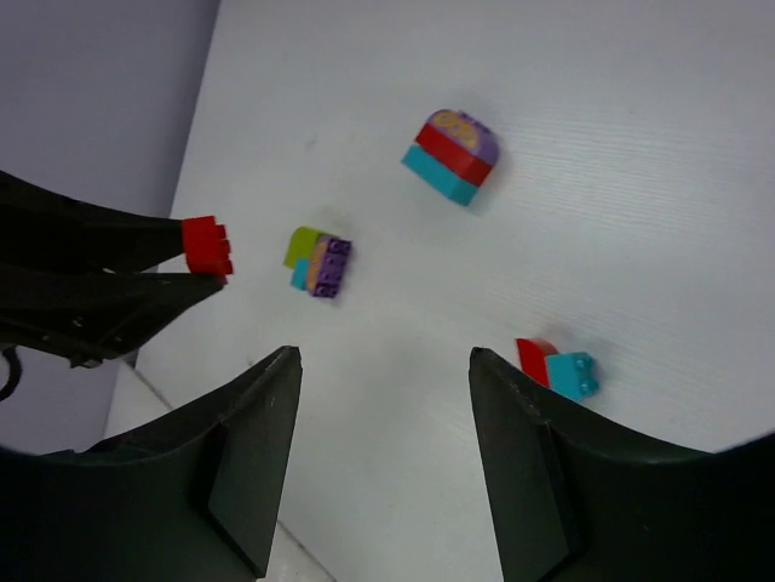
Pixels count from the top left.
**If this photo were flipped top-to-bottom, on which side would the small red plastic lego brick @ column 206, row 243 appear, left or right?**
left

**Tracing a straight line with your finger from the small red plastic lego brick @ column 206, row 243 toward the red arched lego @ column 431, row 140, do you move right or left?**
right

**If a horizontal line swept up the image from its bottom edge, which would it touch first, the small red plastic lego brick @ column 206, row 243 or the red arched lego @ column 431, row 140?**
the small red plastic lego brick

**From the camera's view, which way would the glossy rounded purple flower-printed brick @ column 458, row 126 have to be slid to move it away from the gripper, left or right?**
right

